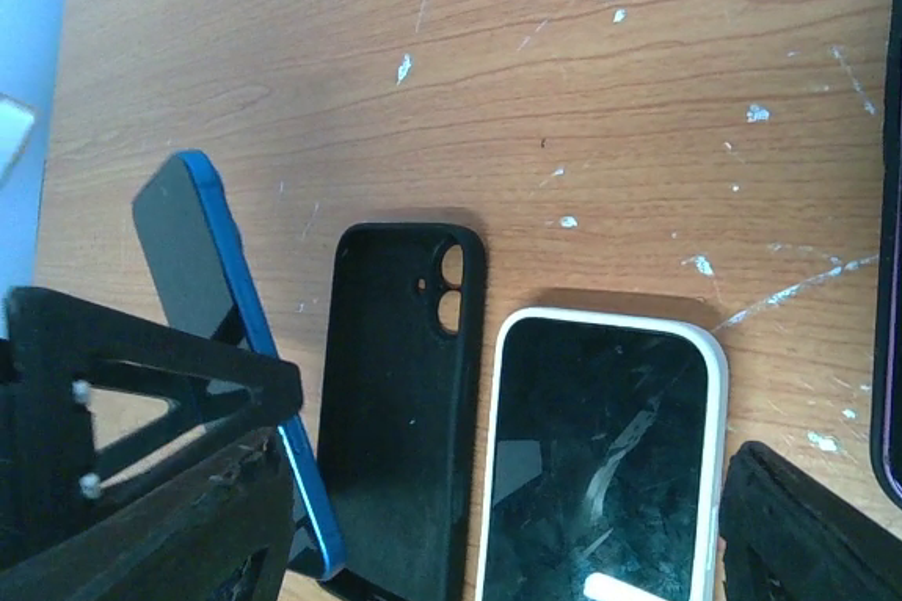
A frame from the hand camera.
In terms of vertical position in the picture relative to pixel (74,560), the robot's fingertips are further up.
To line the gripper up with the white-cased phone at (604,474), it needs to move 28 mm to the right.
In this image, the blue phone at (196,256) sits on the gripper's left.
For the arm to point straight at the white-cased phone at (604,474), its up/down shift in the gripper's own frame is 70 mm down.
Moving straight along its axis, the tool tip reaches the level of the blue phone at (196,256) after 110 mm.
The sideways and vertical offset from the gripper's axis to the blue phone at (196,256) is 105 mm to the left and 23 mm down.
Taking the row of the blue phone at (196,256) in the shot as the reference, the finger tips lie below it.
